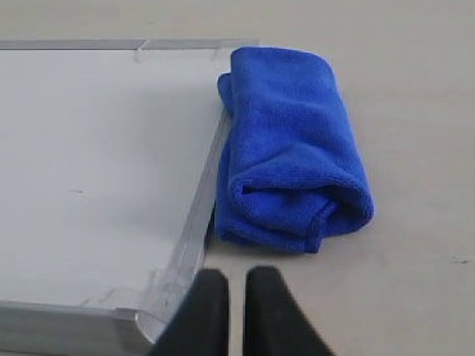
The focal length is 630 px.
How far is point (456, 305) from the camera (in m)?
0.31
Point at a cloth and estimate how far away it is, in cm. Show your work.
Location: (292, 147)
Edge pixels: (224, 148), (359, 151)
Span in the image = √((359 - 224)² + (151 - 148)²) = 135 px
Physical span ≈ 8.2 cm
Distance = focal length × physical span / span in the image = 630 × 8.2 / 135 = 38.3 cm
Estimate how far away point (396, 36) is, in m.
0.53
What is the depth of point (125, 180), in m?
0.41
